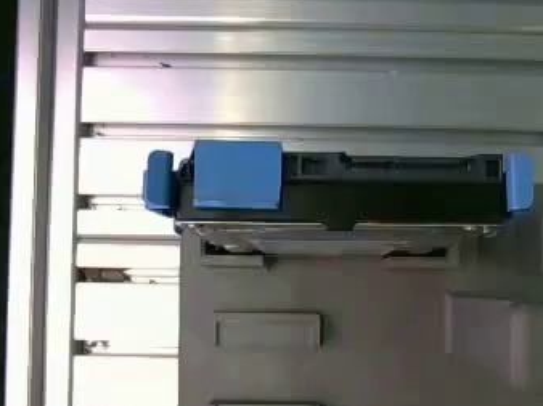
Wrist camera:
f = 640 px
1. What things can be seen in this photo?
A black device with blue parts, a grey plastic base, and a slatted metal surface
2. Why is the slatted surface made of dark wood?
It isn't wood; it looks like shiny silver metal.
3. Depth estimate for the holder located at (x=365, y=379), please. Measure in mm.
327 millimeters
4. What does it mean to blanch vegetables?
Boil them briefly, then cool them in ice water
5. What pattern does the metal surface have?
Parallel grooves
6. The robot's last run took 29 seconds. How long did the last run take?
29 seconds
